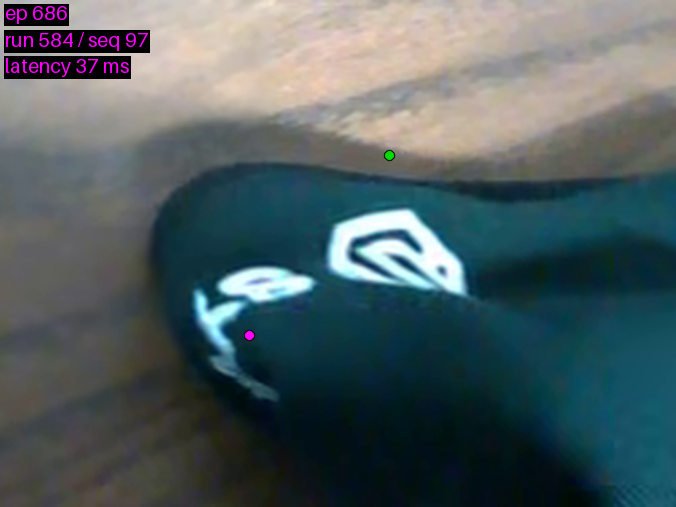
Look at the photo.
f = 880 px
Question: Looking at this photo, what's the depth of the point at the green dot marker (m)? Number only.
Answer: 0.136

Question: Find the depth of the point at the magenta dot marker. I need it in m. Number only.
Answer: 0.109

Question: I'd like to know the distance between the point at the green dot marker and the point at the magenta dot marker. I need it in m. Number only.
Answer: 0.042

